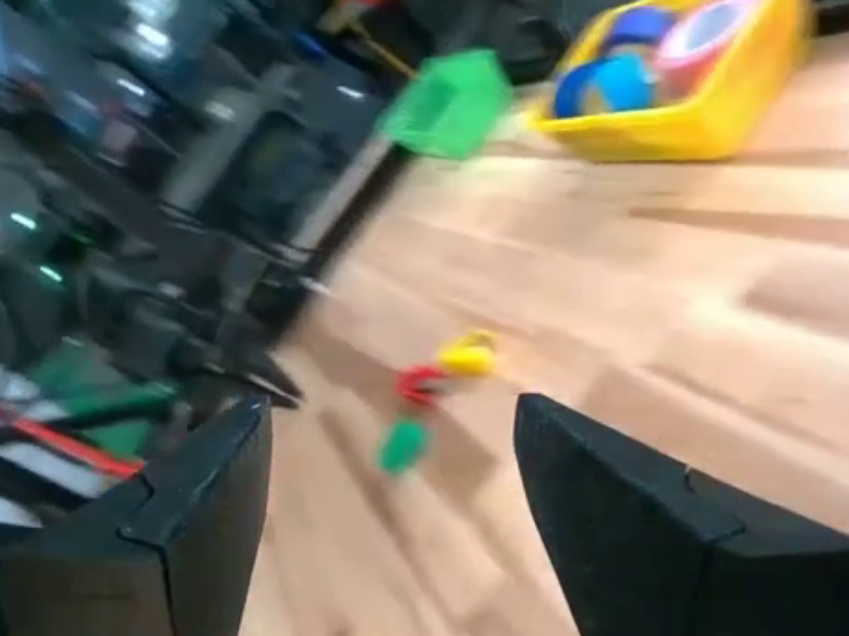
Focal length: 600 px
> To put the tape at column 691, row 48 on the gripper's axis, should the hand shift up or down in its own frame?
up
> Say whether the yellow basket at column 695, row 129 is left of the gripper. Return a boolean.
false
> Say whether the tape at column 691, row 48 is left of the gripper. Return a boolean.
false
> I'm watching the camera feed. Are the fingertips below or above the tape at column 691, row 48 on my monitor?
below
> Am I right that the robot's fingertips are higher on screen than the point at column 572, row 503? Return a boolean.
true
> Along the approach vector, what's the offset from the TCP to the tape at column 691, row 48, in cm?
30 cm
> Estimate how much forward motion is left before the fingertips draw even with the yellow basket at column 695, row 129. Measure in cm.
26 cm
